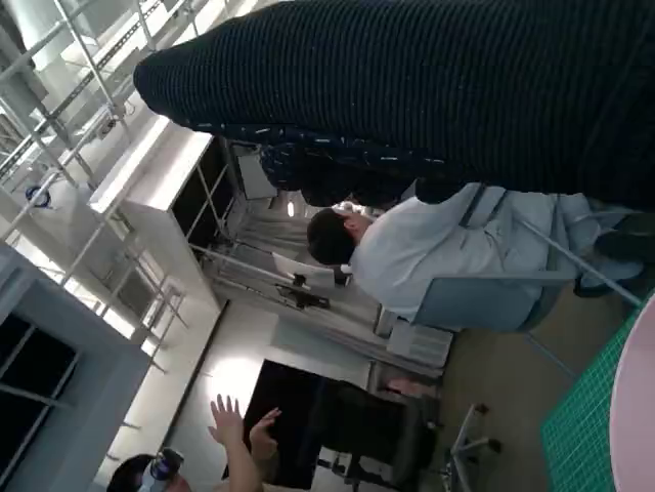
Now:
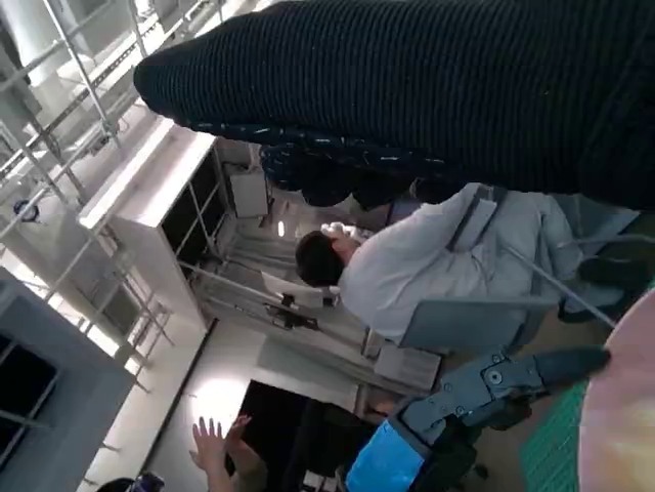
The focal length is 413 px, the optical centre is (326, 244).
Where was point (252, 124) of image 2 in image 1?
on the gripper
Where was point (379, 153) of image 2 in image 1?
on the gripper
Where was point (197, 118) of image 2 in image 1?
on the gripper
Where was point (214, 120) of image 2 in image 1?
on the gripper
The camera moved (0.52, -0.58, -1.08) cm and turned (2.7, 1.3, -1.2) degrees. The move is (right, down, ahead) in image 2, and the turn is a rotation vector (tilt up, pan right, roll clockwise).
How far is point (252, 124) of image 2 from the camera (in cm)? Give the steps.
Same point in image 1: it moves with the camera, so can't triangulate
Depth ≈ 10.0 cm
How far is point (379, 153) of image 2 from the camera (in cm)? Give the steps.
Same point in image 1: it moves with the camera, so can't triangulate
Depth ≈ 9.5 cm
